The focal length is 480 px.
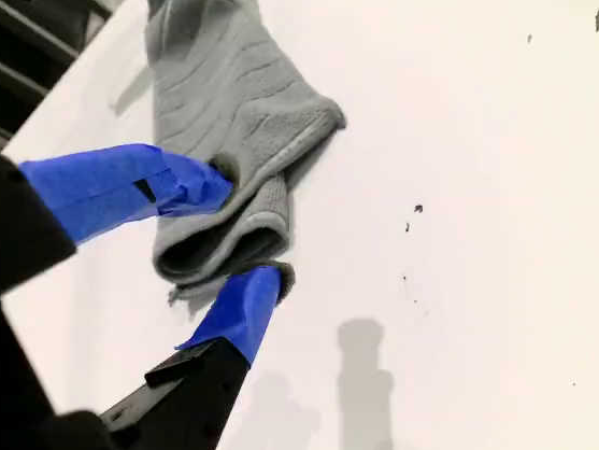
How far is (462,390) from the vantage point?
0.511ft

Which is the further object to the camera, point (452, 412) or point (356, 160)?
point (356, 160)

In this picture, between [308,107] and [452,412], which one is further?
[308,107]

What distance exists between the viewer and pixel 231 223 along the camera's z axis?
0.238 m

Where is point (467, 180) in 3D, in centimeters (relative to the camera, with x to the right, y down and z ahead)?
(6.4, -1.7, 18.3)

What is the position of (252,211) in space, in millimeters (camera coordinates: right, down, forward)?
(-22, -6, 231)

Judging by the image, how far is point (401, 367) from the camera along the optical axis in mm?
172

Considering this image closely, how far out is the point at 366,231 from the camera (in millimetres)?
206

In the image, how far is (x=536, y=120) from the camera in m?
0.174

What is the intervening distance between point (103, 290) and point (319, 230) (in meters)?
0.185

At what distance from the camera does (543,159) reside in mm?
167

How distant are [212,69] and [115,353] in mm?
188

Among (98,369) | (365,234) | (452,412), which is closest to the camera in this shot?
(452,412)

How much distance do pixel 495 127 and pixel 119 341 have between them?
23.9 cm

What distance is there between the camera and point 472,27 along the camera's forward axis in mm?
208

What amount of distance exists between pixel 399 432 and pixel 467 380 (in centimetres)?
2.9

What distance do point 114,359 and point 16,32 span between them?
68.50 inches

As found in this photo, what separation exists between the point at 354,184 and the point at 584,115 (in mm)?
94

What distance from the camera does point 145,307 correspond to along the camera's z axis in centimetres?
29.3

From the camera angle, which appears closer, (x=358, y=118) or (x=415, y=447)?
(x=415, y=447)

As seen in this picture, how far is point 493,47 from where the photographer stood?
196 mm

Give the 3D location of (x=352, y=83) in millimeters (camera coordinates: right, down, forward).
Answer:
(27, -72, 247)

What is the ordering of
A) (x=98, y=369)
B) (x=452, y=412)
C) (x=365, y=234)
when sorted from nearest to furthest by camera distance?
(x=452, y=412)
(x=365, y=234)
(x=98, y=369)
